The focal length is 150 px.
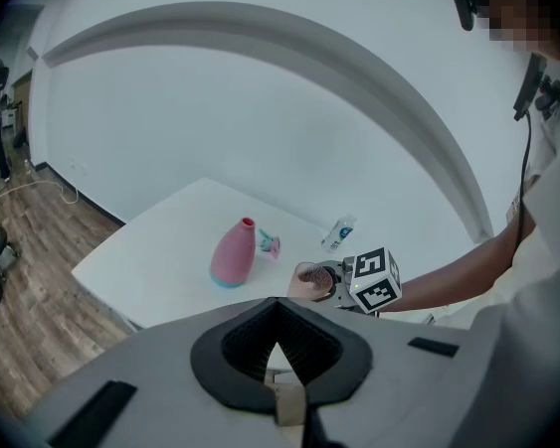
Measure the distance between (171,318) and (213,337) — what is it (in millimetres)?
234

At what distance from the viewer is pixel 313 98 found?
1.682ft

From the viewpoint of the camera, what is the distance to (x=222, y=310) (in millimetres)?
78

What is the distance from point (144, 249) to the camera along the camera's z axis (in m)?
0.254

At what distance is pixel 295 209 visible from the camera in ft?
2.502

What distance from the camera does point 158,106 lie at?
51.5 cm

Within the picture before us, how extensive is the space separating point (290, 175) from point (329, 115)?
1.031 feet

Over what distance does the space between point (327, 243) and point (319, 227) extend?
0.594ft

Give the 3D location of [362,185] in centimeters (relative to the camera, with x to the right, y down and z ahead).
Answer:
(40.7, -19.1, 68.0)

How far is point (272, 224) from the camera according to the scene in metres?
0.578

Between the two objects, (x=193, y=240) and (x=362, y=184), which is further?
(x=362, y=184)

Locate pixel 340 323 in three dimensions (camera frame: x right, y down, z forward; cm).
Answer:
(3.1, 5.0, 6.4)

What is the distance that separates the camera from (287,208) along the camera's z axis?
0.762 m

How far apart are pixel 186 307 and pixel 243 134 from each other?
2.181 feet

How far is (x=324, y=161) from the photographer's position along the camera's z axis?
2.098ft

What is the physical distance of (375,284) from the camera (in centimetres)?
18.6

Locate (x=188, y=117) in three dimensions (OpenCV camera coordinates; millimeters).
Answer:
(-428, -507, 555)

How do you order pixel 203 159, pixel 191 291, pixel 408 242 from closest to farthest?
pixel 191 291, pixel 203 159, pixel 408 242

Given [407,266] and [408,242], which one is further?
[407,266]

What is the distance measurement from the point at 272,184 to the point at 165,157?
0.602m

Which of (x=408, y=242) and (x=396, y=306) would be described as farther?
(x=408, y=242)

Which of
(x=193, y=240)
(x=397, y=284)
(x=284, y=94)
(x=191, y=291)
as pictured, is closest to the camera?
(x=397, y=284)

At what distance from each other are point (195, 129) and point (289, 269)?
29.11 inches
